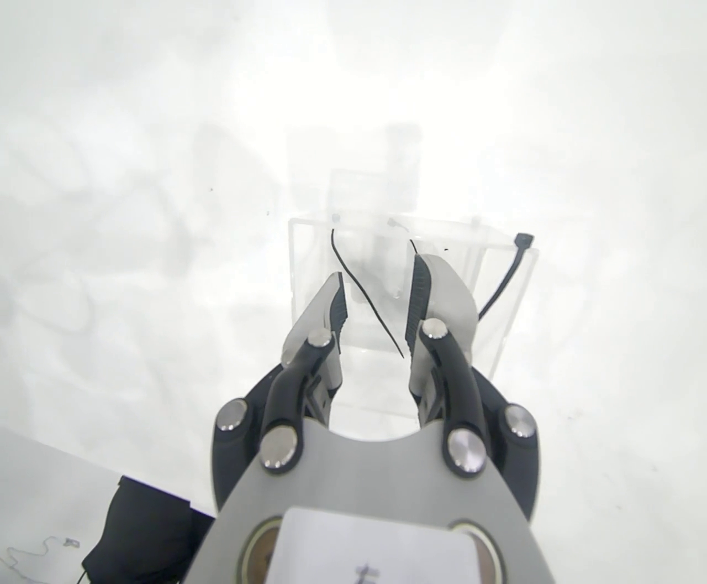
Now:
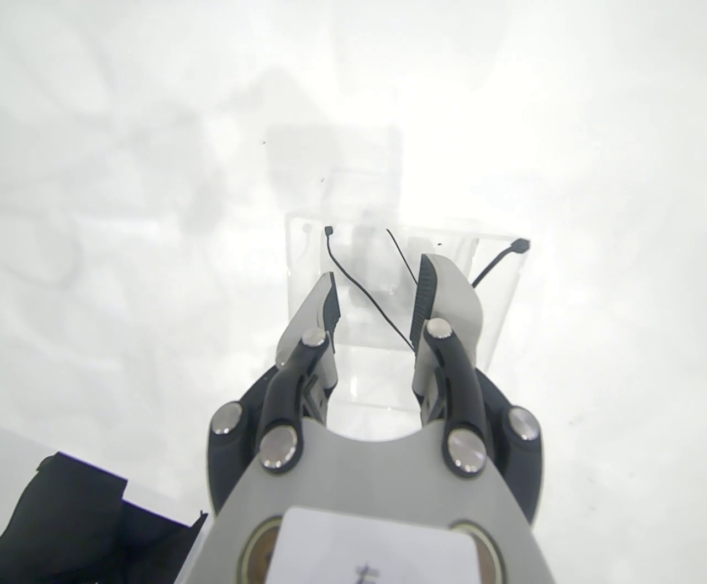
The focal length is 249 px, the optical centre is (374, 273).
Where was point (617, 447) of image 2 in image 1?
[631, 439]
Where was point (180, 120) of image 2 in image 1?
[147, 182]
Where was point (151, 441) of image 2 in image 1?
[182, 456]
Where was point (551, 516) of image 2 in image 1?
[573, 515]
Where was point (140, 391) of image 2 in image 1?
[165, 414]
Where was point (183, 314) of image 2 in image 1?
[184, 345]
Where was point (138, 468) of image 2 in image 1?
[178, 480]
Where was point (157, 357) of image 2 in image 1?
[172, 383]
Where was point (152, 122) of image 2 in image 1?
[126, 188]
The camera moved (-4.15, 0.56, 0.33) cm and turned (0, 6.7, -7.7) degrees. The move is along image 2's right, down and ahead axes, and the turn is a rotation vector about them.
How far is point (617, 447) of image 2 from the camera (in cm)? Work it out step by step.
Match in image 1: (631, 439)
Lens distortion: small
Without the rotation = (631, 439) rotated by (0, -6.7, 7.7) degrees = (556, 451)
Parallax in x = 556 - 617 = -61 px
Pixels from centre = 556 - 374 = 182 px
Depth = (focal length * move right - pixels from centre * move ahead) / parallax = (249 * (-4.15) - 182 * 0.33) / (-61) = (-1033.35 - 60.06) / (-61) = -1093.41 / (-61) = 17.9 cm
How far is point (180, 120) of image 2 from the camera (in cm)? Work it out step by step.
Match in image 1: (147, 182)
Lens distortion: small
Without the rotation = (147, 182) rotated by (0, -6.7, 7.7) degrees = (104, 135)
Parallax in x = 104 - 180 = -76 px
Pixels from centre = 104 - 374 = -270 px
Depth = (focal length * move right - pixels from centre * move ahead) / parallax = (249 * (-4.15) - (-270) * 0.33) / (-76) = (-1033.35 - (-89.1)) / (-76) = -944.25 / (-76) = 12.4 cm
